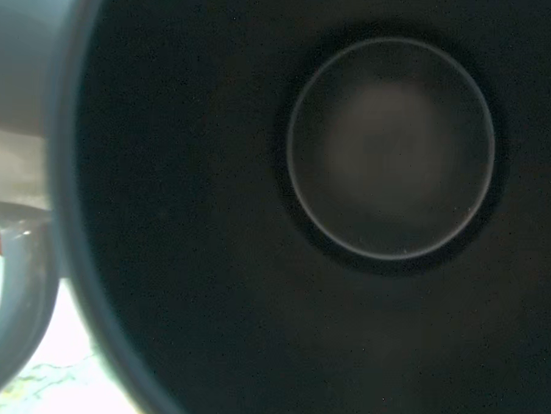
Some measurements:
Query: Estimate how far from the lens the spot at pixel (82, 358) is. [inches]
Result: 7.3 in.
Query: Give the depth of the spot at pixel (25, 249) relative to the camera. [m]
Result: 0.138 m.
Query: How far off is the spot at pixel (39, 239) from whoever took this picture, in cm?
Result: 13.7 cm.
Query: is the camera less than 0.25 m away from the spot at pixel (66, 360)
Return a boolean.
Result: True
